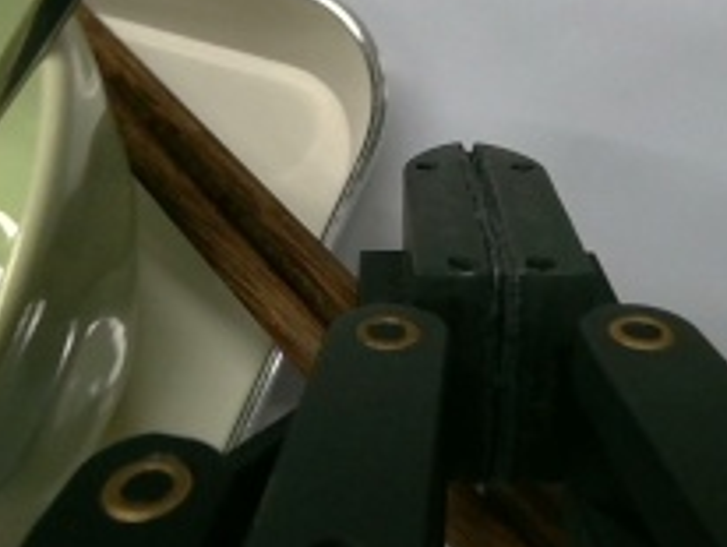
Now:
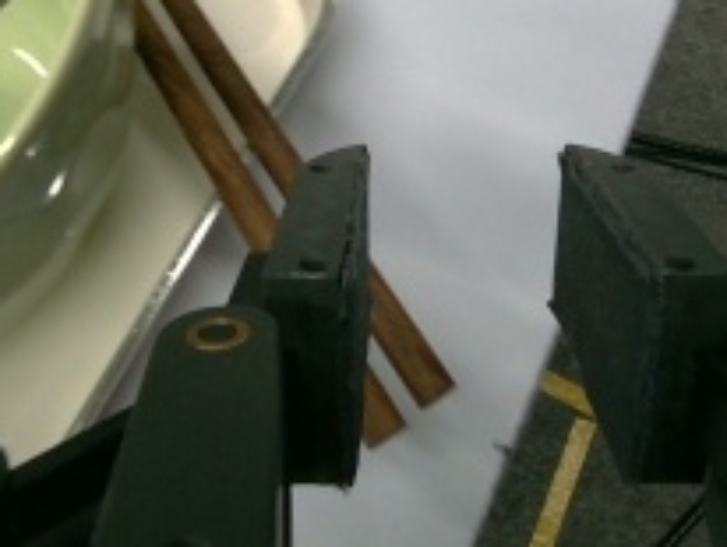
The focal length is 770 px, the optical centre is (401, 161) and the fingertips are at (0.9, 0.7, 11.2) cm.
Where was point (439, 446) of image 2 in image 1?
out of view
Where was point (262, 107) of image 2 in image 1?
[311, 236]
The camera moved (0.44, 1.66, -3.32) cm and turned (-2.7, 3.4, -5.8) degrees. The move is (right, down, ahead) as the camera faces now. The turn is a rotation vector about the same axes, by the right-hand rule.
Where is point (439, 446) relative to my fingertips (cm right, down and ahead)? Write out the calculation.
Same point in image 1: out of view, so can't triangulate
Depth ≈ 13.8 cm
Right of the camera = (x − centre x) × depth / focal length = (439 − 401) × 13.8 / 770 = 0.7 cm
Down from the camera = (y − centre y) × depth / focal length = (446 − 161) × 13.8 / 770 = 5.1 cm
Offset = (right, down, depth) − fingertips = (0.7, 5.1, 13.8) − (0.9, 0.7, 11.2) = (-0.2, 4.4, 2.6) cm
Is that point where the fingertips would close? no
